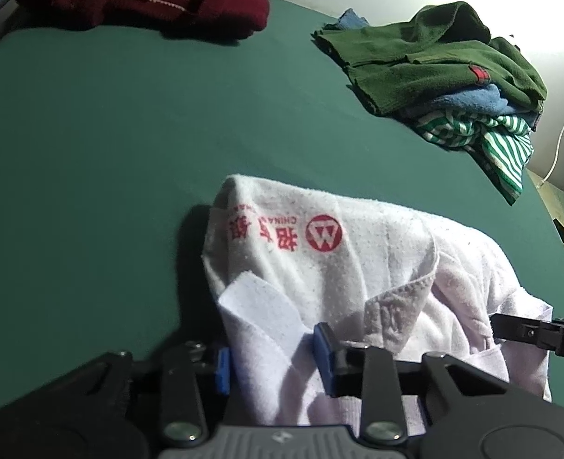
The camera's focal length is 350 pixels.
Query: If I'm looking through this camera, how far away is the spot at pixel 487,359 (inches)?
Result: 7
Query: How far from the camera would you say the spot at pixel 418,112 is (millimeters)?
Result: 362
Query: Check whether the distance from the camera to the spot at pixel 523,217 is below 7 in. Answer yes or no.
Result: No.
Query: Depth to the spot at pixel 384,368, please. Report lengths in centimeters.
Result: 9
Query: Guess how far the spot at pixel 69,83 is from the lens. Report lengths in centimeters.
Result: 22
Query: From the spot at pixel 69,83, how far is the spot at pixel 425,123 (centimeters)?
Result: 36
